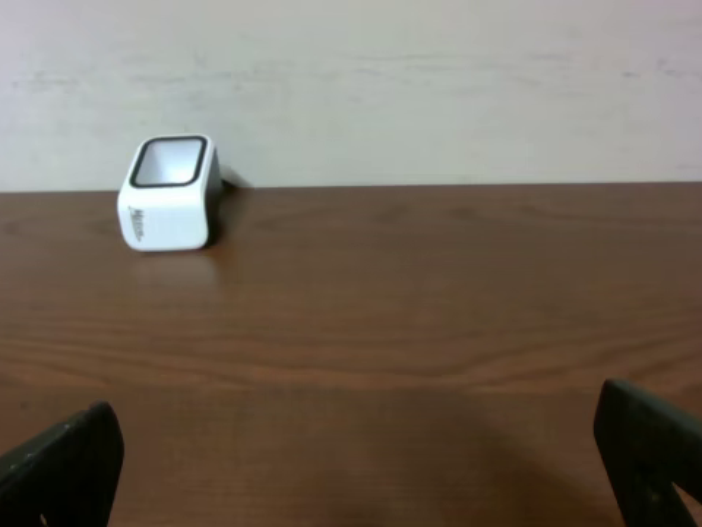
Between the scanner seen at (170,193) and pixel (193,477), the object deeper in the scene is the scanner seen at (170,193).
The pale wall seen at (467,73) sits 526 mm from the camera.
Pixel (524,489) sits 253 mm from the camera.
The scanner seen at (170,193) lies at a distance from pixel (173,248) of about 57 mm.
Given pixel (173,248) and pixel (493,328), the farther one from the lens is pixel (173,248).
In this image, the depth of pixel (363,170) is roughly 593 mm.
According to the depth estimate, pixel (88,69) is 548 mm from the camera.
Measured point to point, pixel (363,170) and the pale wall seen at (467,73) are 162 mm apart.
